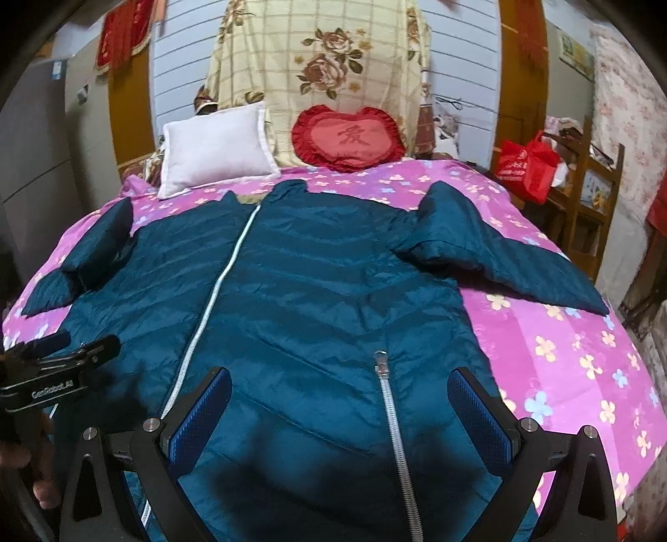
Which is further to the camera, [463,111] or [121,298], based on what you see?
[463,111]

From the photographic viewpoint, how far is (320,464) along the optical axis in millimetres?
145

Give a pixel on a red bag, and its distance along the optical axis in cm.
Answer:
[527, 167], 78.3 cm

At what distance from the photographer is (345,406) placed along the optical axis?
0.179 meters

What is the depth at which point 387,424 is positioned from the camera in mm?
169

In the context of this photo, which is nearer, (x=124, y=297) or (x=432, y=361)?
(x=432, y=361)

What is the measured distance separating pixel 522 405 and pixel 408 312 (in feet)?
0.511

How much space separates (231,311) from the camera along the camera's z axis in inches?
9.81

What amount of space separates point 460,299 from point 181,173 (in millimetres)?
871

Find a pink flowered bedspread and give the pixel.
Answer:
(563, 355)

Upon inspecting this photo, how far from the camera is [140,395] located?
164 millimetres

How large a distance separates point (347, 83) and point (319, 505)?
1.222 metres

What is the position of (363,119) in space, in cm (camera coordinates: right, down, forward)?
(11.6, -74.2, 89.6)

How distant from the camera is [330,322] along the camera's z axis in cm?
24.2

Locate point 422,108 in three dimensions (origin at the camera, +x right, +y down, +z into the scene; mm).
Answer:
(342, -744, 777)

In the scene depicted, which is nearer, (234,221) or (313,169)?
(234,221)

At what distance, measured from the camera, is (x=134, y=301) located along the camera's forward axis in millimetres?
253

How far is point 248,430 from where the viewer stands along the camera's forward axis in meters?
0.159

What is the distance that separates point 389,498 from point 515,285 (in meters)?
0.306
